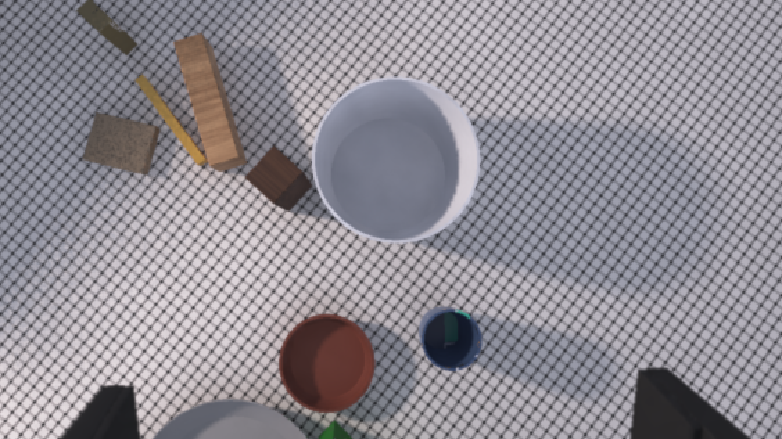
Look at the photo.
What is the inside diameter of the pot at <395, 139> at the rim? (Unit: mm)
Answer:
122
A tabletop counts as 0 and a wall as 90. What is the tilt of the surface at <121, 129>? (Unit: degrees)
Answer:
0
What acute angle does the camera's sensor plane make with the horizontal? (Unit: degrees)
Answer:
5
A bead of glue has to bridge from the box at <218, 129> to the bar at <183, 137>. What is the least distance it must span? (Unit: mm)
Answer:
7
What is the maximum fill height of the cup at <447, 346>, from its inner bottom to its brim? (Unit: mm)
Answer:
58
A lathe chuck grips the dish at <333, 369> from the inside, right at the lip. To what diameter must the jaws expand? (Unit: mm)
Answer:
78
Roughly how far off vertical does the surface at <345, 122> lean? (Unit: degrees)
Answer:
7
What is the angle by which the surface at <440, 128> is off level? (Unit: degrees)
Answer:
83
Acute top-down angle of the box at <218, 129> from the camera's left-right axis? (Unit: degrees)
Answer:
72
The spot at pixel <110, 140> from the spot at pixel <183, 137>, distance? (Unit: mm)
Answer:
67
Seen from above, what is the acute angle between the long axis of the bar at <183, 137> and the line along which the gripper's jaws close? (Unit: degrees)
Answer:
54
